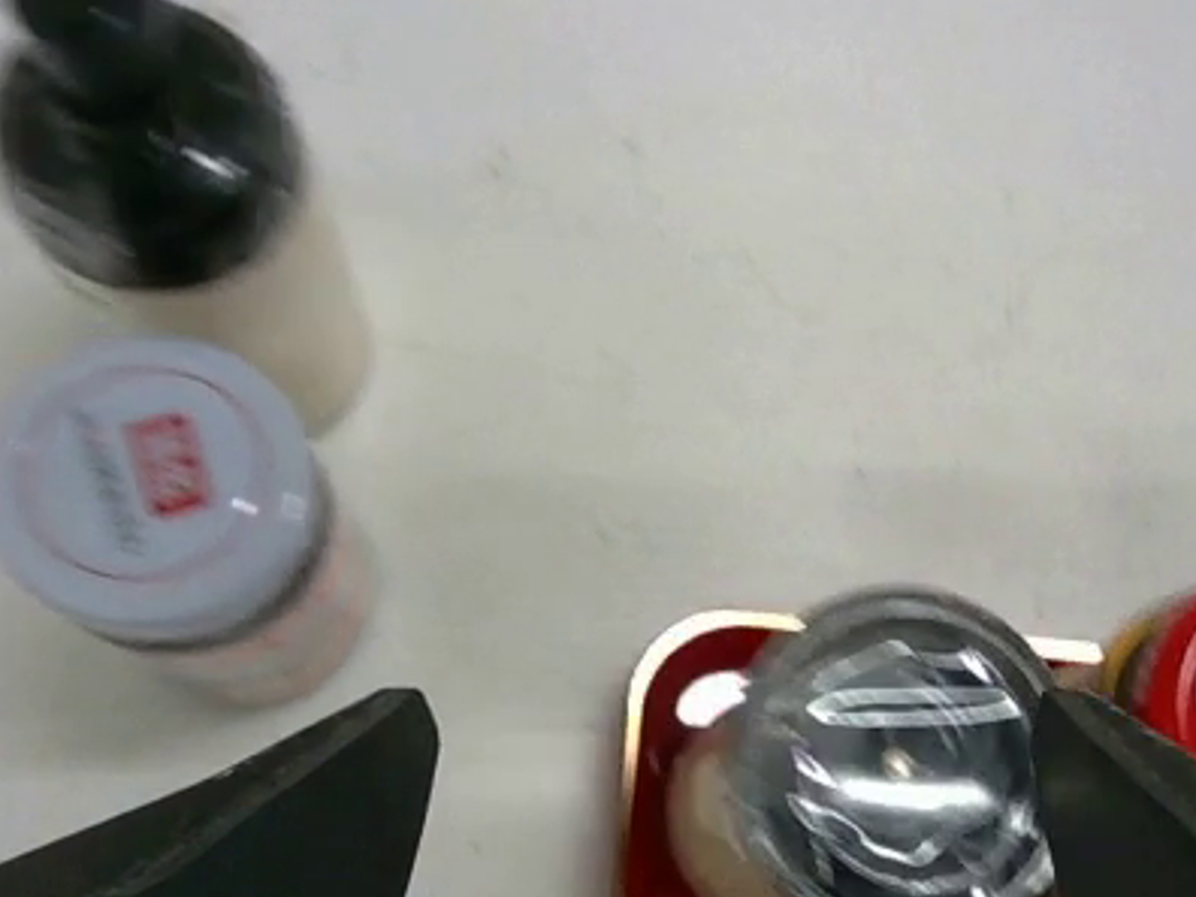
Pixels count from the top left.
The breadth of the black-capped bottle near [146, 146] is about 6.1 centimeters.
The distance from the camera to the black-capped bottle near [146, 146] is 22.9 centimeters.
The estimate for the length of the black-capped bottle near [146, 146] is 11.3 centimeters.
